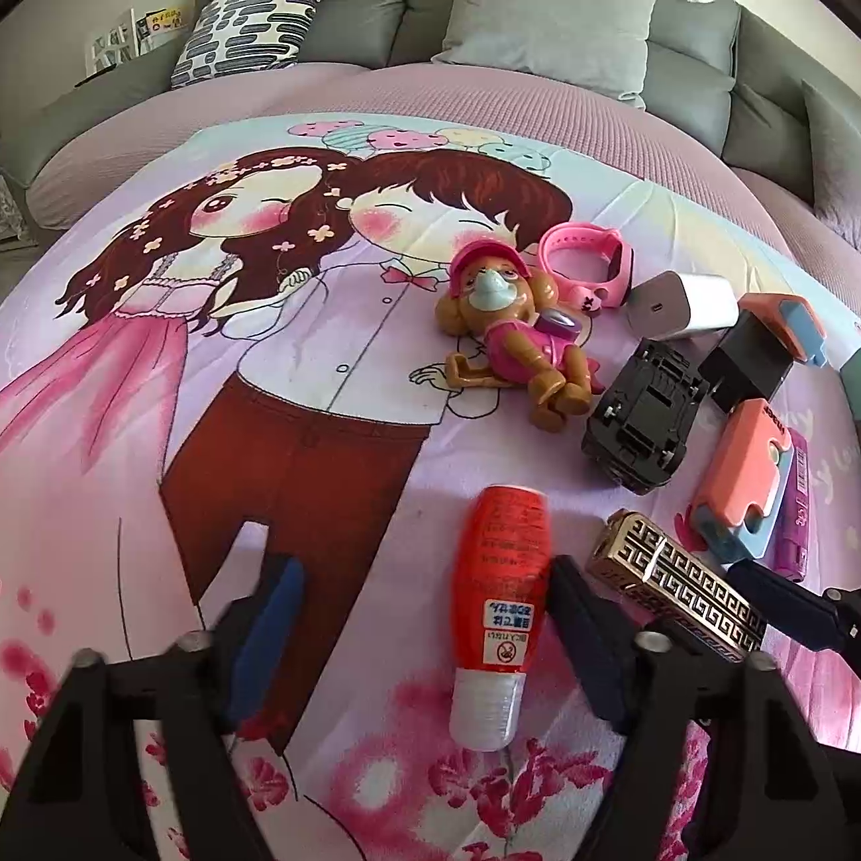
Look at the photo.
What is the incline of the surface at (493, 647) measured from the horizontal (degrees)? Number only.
12
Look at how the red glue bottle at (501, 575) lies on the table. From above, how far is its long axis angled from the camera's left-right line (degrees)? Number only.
82
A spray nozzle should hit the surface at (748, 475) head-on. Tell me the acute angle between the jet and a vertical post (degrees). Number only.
3
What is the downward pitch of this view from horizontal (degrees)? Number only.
60
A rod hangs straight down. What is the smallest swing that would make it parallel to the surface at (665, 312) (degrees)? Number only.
0
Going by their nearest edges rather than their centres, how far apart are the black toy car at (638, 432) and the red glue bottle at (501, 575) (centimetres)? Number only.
2
